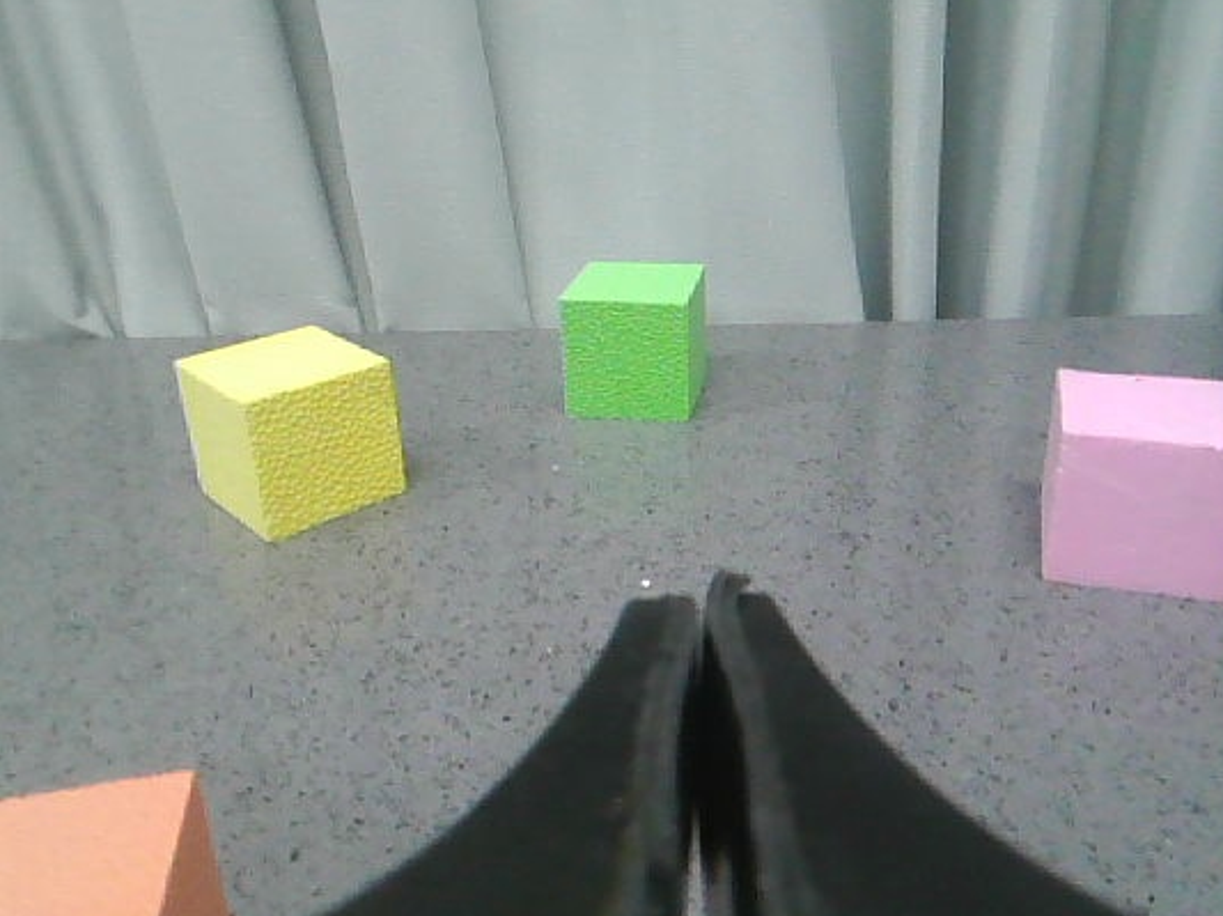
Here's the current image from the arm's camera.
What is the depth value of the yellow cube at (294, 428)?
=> About 43 cm
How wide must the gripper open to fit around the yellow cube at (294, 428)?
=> About 9 cm
